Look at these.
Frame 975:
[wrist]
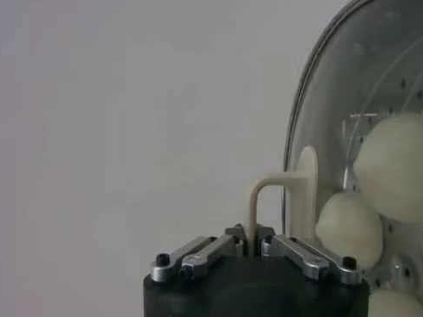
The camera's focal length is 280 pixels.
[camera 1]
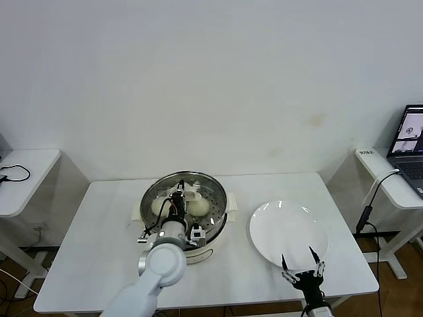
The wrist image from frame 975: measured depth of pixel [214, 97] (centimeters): 51
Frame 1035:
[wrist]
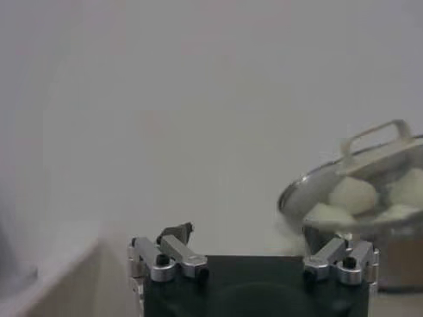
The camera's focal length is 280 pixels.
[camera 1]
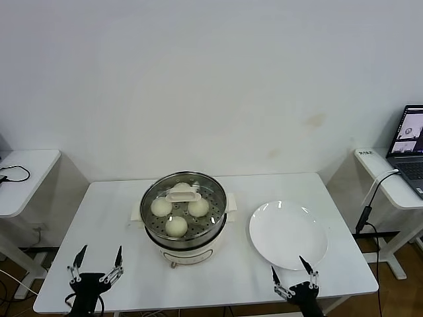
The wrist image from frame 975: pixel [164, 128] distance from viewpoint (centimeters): 52
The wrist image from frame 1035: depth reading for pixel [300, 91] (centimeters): 68
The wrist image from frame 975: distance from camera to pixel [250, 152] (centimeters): 52
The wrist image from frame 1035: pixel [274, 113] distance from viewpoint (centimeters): 69
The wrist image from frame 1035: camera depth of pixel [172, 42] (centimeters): 70
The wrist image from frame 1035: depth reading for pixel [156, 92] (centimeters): 71
